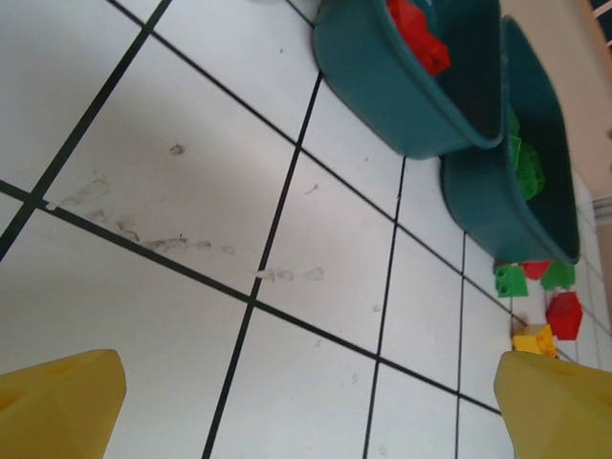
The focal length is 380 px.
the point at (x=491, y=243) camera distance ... 0.349 m
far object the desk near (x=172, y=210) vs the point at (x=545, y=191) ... the point at (x=545, y=191)
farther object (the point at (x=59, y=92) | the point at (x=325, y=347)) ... the point at (x=325, y=347)
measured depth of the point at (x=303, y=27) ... 0.260 m
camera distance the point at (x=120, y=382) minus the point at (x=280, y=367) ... -0.096 m
